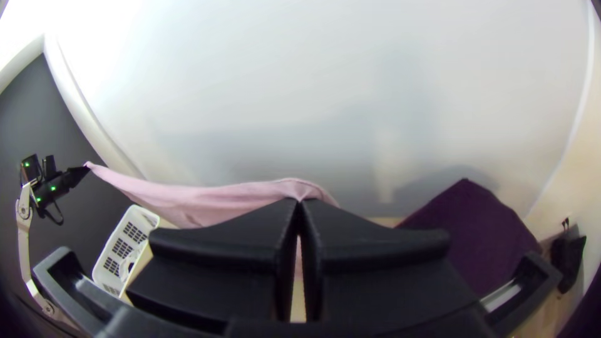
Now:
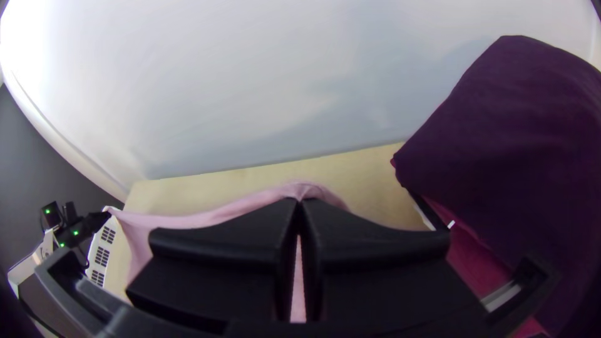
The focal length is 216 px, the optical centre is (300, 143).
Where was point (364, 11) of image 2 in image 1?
[394, 149]
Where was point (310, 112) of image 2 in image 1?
[347, 189]
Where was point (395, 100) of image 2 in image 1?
[399, 191]
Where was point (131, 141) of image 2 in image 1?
[193, 168]
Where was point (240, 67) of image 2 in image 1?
[314, 158]
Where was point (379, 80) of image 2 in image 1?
[392, 181]
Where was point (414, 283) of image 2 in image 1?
on the gripper
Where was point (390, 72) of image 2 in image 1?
[399, 178]
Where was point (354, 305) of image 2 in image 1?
on the gripper
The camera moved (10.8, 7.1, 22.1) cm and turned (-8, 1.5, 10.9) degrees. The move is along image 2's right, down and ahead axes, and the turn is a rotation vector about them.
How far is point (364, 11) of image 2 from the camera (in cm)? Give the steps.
Match in image 1: (394, 149)
Lens distortion: too large to triangulate
Depth ≈ 21.4 cm
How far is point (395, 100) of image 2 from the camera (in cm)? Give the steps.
Match in image 1: (399, 191)
Lens distortion: too large to triangulate
Depth ≈ 30.6 cm
